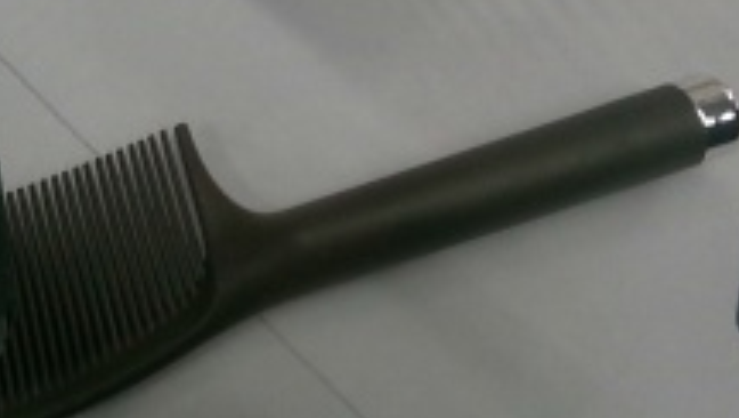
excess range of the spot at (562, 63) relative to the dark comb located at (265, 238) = 2.4 cm.
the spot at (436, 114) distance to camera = 17.6 cm.
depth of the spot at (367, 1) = 17.9 cm.
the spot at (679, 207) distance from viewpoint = 17.7 cm.
